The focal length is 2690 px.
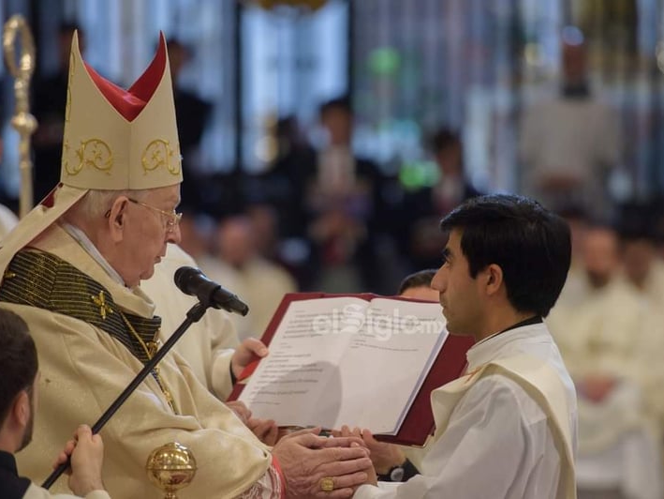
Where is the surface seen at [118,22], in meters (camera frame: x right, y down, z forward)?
(-1.46, -1.54, 18.34)

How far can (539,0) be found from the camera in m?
20.0

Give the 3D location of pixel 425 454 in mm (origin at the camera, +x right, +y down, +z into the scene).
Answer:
(248, 541, 7109)

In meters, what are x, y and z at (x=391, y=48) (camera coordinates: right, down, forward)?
(0.43, -1.46, 19.48)

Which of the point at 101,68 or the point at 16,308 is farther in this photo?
the point at 101,68

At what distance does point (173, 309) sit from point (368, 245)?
906 cm

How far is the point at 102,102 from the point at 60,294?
56 cm

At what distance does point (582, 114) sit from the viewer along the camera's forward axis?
18492 mm

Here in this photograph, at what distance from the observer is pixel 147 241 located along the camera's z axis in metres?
6.95

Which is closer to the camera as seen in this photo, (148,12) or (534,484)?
(534,484)

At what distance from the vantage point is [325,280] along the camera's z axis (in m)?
17.5

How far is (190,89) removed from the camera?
17.4m

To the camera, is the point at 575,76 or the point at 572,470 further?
the point at 575,76

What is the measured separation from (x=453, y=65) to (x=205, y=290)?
1356 cm

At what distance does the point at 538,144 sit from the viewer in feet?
61.0

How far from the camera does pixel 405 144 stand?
64.1 ft

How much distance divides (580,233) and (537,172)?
1.61m

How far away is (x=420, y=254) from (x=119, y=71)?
98.9 inches

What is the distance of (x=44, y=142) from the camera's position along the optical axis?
15502 mm

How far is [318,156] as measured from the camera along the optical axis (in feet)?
59.2

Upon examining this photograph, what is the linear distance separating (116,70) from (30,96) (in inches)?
79.2
